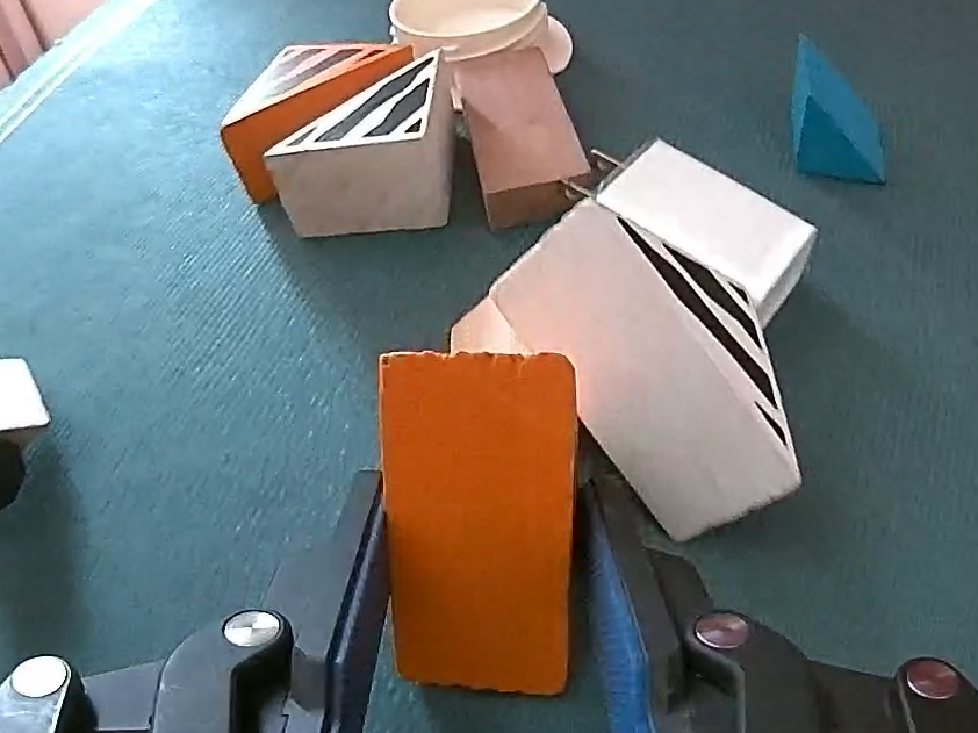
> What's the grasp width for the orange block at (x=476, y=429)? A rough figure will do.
About 3 centimeters
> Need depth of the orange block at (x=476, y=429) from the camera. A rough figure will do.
About 10 centimeters
